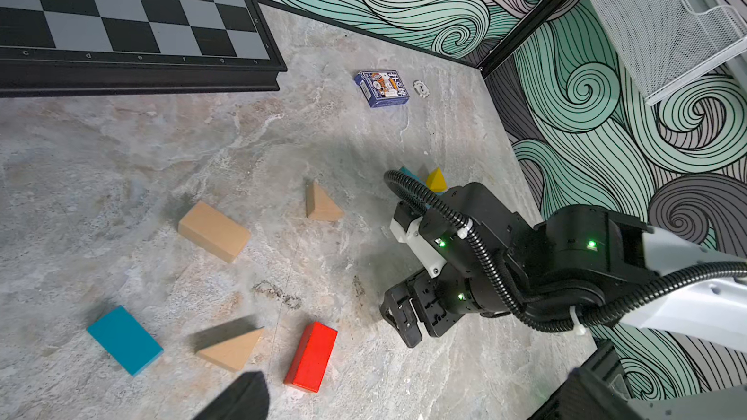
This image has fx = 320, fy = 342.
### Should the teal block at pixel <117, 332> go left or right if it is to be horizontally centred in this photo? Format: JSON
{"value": "right"}

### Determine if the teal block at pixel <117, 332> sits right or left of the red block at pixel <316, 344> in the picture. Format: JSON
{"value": "left"}

